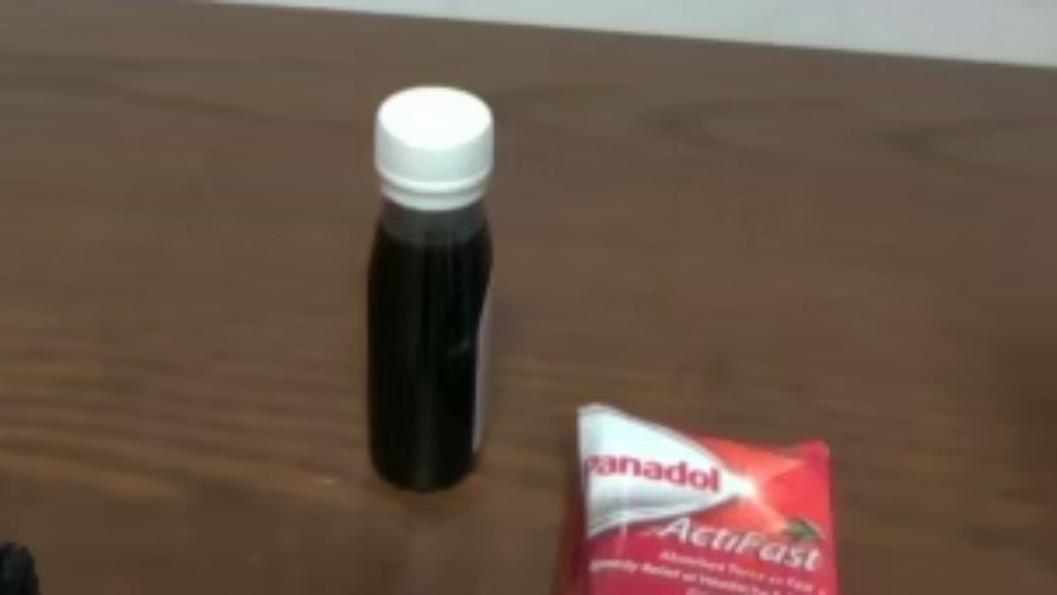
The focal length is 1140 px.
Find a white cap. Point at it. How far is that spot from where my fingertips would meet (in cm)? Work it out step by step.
Where the fingertips would meet: at (547, 594), depth: about 9.5 cm
White cap: at (435, 120), depth: about 28.1 cm
Ahead = object depth - fingertip depth = 28.1 - 9.5 = 18.6 cm
Right of the fingertips: about -2.9 cm
Down from the fingertips: about -5.1 cm
Distance = sqrt(ahead^2 + right^2 + down^2) = sqrt(18.6^2 + (-2.9)^2 + (-5.1)^2) = 19.5 cm
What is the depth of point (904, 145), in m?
0.527
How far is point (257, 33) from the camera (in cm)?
58.1
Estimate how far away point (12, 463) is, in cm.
32.3
